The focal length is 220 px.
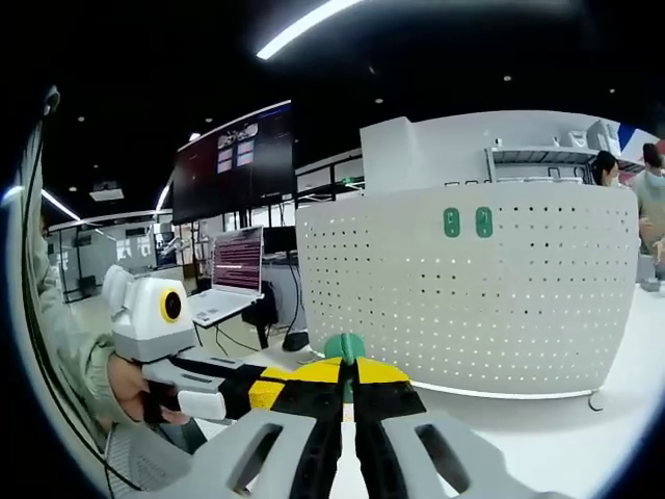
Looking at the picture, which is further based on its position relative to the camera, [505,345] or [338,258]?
[338,258]

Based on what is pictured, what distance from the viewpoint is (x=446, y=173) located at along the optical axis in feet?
8.053

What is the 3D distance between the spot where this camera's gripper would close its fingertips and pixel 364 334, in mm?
323

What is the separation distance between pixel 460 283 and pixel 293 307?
2.413m

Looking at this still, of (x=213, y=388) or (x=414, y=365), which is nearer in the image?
(x=213, y=388)

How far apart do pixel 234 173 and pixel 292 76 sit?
1.960 metres

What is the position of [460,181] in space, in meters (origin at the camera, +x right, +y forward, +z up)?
(1.433, 2.360, 0.924)

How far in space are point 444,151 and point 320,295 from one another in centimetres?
275.1

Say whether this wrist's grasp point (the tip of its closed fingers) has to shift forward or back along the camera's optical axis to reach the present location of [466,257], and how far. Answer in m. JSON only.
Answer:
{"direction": "forward", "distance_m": 0.171}

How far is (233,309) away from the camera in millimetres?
598

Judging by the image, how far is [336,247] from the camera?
1.458ft

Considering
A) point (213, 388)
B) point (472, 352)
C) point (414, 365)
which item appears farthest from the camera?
point (414, 365)

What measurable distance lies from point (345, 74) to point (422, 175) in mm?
1597

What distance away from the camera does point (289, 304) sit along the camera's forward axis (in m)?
2.553

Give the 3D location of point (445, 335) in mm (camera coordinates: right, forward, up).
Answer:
(170, 331, -135)

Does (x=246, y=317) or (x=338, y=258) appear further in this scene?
(x=246, y=317)

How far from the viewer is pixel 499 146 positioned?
1.577 metres

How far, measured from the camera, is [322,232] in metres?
0.461

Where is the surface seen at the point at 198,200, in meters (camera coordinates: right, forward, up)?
(-0.557, 0.686, 0.212)

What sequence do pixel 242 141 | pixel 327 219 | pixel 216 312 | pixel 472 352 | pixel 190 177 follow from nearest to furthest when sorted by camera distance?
pixel 472 352 → pixel 327 219 → pixel 216 312 → pixel 242 141 → pixel 190 177

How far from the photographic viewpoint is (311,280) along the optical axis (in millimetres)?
502

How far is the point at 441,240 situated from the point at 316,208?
0.266 m

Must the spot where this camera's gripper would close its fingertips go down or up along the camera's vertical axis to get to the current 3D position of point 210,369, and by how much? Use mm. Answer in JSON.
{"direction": "down", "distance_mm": 32}

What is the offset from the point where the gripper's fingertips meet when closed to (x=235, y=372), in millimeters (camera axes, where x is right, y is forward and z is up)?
(-93, 5, -32)

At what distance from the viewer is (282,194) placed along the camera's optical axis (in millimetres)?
617

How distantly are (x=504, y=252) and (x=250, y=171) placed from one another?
701 millimetres

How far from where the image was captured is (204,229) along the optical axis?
3.888 meters
